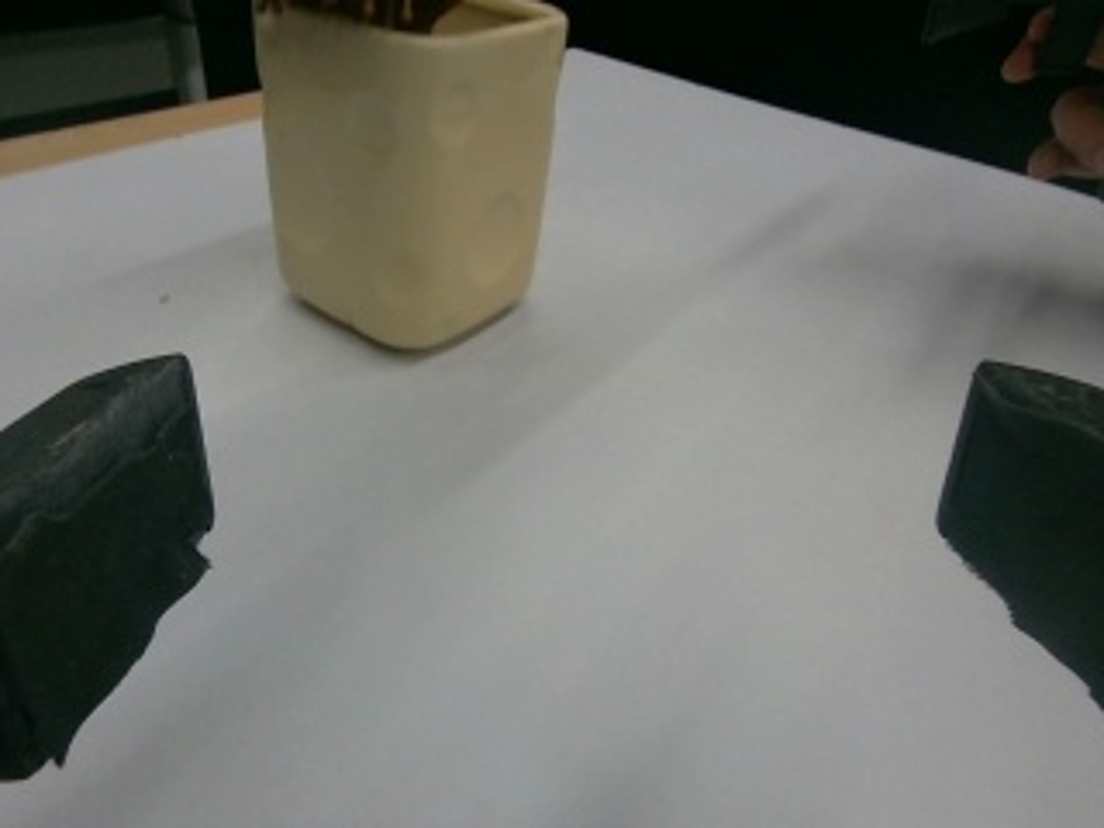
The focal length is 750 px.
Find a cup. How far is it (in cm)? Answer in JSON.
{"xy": [408, 163], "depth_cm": 22.5}
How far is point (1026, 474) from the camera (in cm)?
7.2
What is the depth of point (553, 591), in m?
0.200
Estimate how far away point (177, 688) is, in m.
0.166
